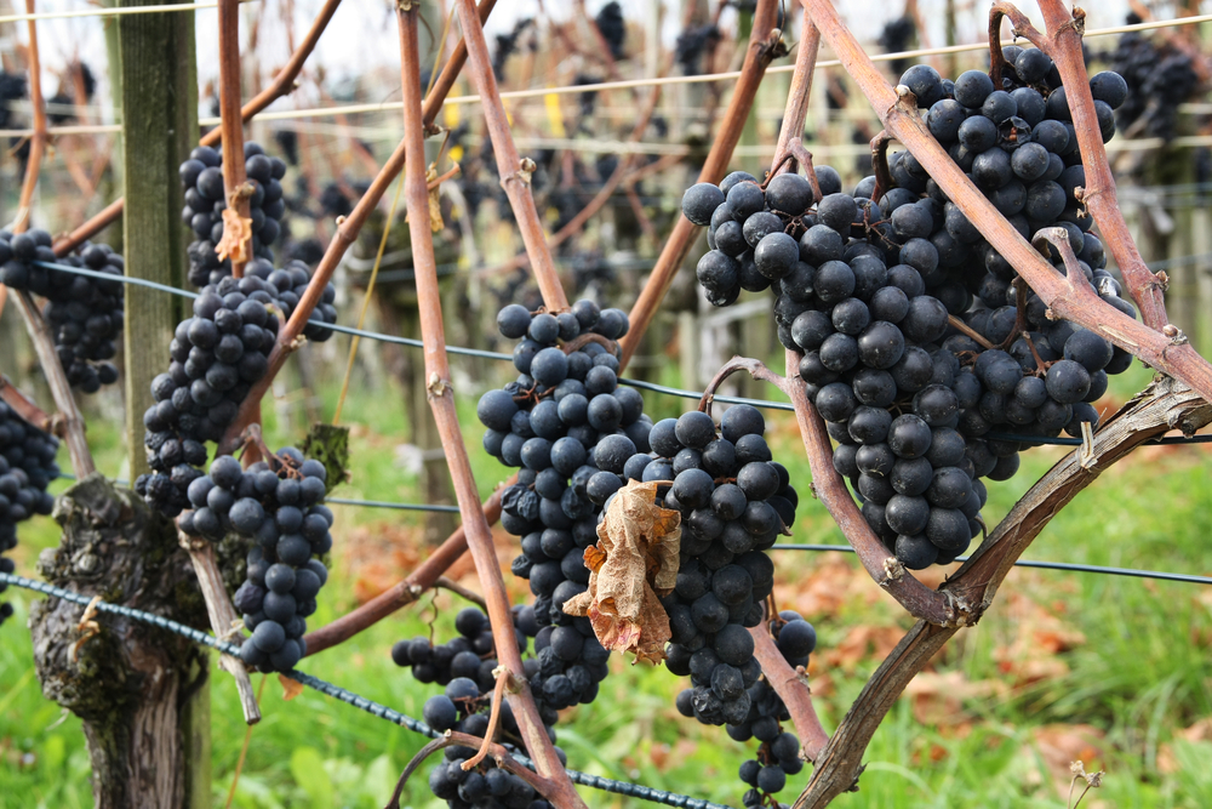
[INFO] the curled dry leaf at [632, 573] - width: 3.3 cm
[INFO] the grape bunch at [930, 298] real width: 15.3 cm
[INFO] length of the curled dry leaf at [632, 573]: 6.1 cm
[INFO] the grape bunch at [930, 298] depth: 43.3 cm
